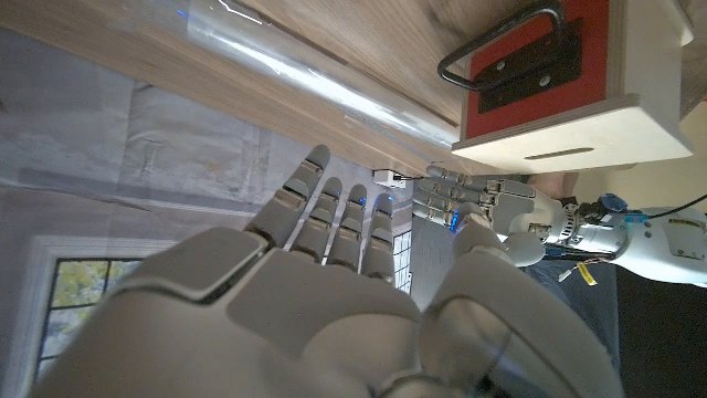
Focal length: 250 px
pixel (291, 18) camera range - 260 millimeters.
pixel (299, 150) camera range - 707 millimeters.
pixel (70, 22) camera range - 303 millimeters.
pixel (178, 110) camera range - 482 millimeters.
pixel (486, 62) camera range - 255 millimeters.
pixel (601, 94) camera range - 175 millimeters.
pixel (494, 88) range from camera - 248 millimeters.
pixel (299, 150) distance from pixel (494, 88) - 553 millimeters.
